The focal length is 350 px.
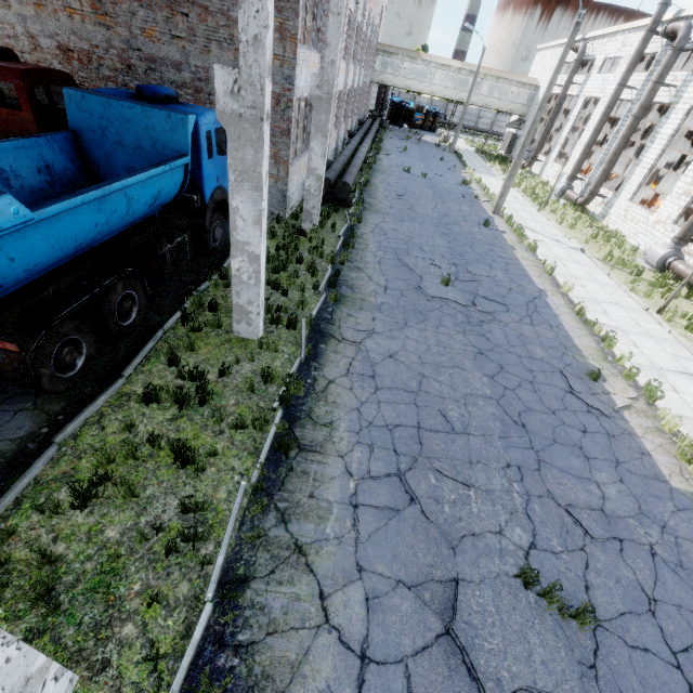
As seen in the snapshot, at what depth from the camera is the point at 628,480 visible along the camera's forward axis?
669 cm

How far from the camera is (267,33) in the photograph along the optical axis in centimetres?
473

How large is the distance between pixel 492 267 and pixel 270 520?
41.7 ft

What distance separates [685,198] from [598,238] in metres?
3.94

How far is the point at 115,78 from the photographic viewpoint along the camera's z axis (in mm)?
11805

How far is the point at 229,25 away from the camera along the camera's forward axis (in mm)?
10617

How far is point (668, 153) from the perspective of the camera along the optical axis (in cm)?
2089

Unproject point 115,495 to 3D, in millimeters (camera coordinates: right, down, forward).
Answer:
(-3226, 2078, 4836)

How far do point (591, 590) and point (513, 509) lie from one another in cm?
134

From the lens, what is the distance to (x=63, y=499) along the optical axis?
15.4 ft

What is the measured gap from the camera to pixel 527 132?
18.2 meters

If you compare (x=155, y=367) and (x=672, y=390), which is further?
(x=672, y=390)

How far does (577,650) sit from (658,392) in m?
7.66

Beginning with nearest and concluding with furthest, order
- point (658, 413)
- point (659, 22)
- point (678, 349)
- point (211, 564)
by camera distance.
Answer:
point (211, 564)
point (658, 413)
point (678, 349)
point (659, 22)

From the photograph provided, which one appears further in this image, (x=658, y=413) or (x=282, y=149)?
(x=282, y=149)

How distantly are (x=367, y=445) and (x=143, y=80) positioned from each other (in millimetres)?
14123

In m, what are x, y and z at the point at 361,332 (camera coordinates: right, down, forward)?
(0.38, -0.35, 8.91)

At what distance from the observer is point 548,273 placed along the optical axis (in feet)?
47.2

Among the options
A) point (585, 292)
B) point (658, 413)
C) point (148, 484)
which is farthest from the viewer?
point (585, 292)

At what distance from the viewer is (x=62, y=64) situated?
38.5 ft

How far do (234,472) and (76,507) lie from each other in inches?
79.1

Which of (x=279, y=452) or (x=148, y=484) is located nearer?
(x=148, y=484)

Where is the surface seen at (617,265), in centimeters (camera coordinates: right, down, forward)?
(1341, -399, 1712)
